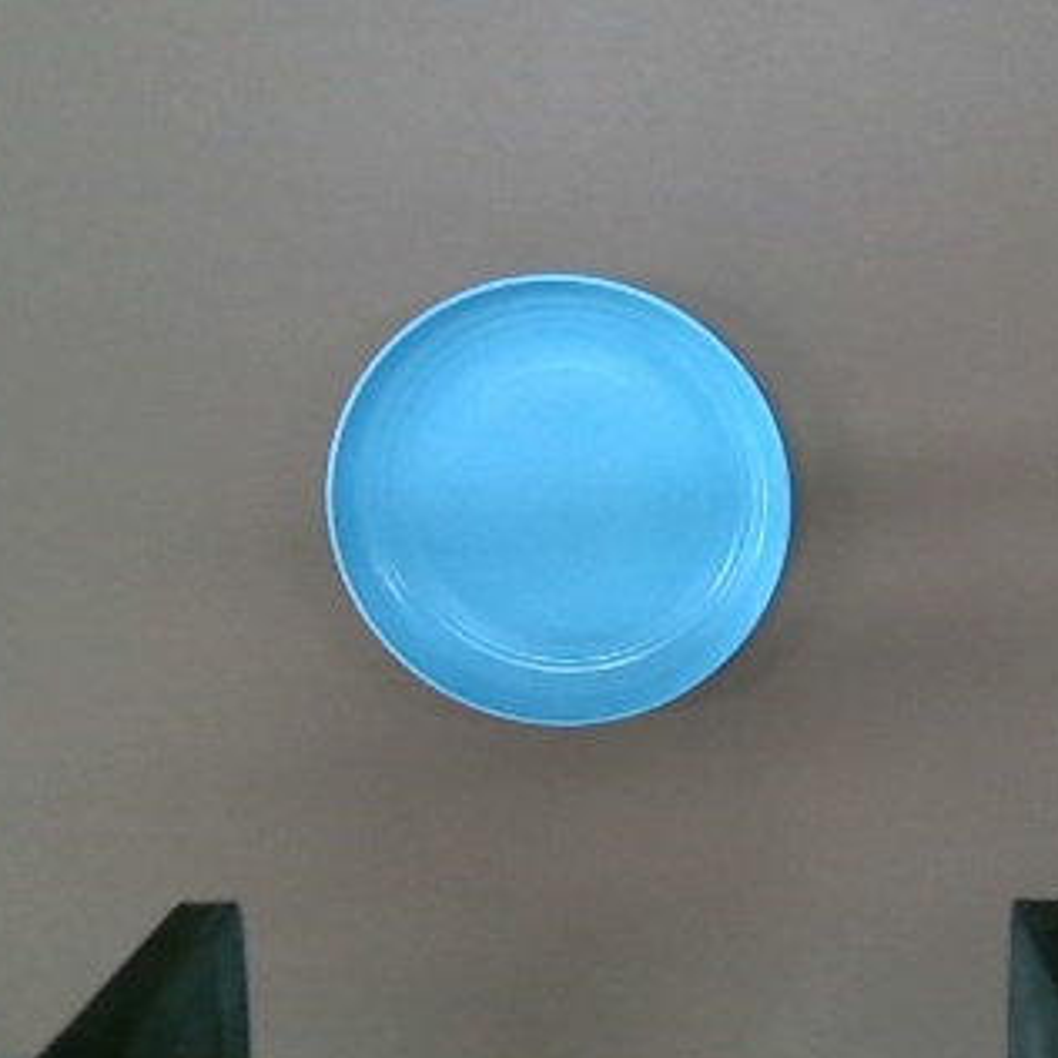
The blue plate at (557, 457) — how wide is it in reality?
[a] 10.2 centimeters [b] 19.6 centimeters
b
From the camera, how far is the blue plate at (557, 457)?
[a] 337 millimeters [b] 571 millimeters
b
